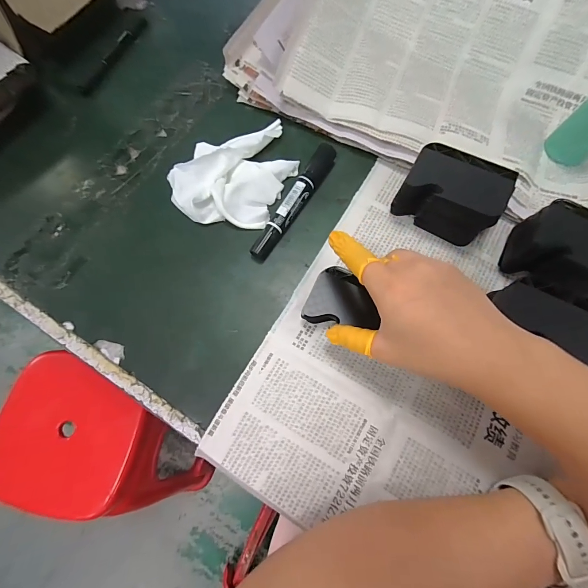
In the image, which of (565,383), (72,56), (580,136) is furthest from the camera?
(72,56)

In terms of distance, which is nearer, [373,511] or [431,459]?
[373,511]

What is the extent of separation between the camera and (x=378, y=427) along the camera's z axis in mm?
264

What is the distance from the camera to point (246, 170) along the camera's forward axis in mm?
329

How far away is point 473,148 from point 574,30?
0.166 meters

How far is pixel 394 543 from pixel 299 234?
0.256 metres

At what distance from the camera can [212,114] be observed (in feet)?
1.218

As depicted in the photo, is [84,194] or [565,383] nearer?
[565,383]

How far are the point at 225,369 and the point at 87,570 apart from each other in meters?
1.027

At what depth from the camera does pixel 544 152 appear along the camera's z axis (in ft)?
1.113

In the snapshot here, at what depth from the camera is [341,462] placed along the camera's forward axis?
25.9 cm

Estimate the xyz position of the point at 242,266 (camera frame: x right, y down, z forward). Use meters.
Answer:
(-0.051, -0.027, 0.314)

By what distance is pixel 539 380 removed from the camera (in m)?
0.172

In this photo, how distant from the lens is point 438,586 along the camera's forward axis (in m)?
0.187

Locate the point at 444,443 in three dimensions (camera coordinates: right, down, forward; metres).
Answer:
(0.122, 0.122, 0.258)

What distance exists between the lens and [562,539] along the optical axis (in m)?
0.189

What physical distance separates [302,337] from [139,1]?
50.6cm

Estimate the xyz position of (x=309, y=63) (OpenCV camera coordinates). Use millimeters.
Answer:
(17, -245, 338)

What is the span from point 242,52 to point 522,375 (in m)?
0.415

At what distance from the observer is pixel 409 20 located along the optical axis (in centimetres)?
35.0

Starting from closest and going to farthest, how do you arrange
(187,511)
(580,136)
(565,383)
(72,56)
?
(565,383), (580,136), (72,56), (187,511)

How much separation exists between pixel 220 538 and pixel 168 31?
1.119 metres

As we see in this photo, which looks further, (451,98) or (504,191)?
(451,98)
